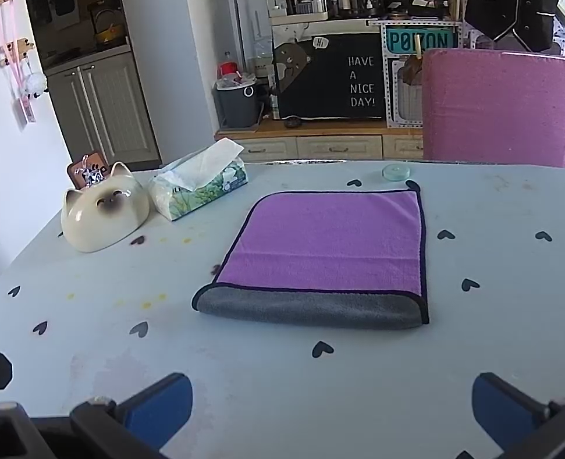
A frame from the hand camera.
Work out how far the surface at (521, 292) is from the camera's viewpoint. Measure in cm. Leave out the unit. 49.8
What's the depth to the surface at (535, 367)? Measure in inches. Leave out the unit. 15.8
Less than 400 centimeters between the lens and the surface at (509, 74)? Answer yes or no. yes
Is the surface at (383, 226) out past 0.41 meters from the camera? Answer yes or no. yes
